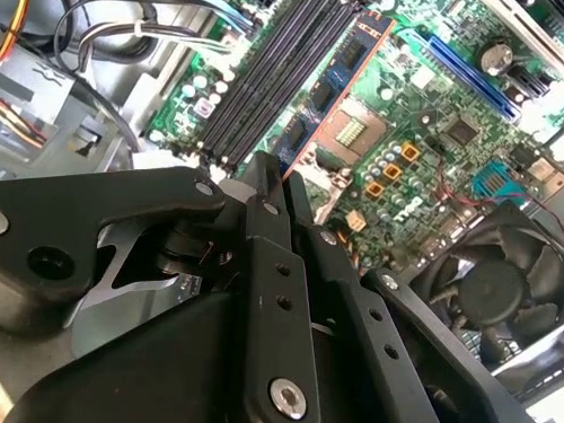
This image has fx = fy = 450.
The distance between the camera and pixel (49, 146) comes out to 23.8 cm.
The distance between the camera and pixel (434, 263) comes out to 32.8 cm.
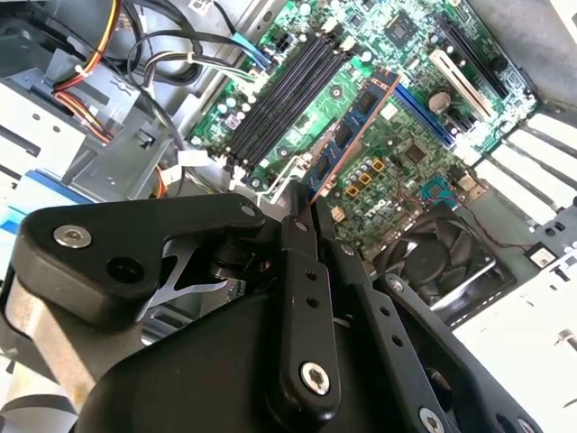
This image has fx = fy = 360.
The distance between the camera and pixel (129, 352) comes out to 6.8 cm.
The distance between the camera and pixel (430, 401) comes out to 6.9 cm.
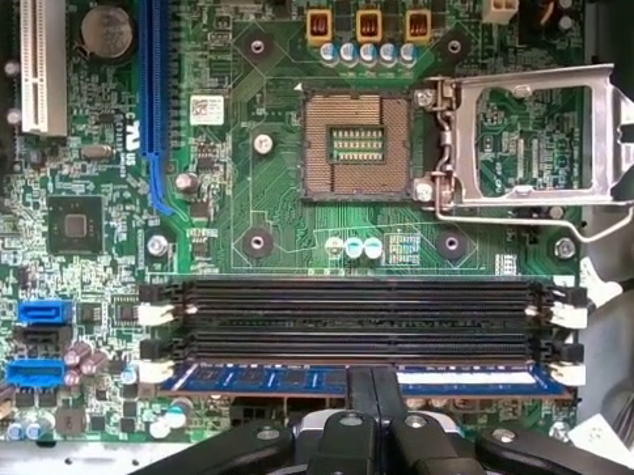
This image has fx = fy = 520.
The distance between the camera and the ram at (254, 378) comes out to 18.7 cm.
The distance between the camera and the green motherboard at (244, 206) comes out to 20.2 cm.
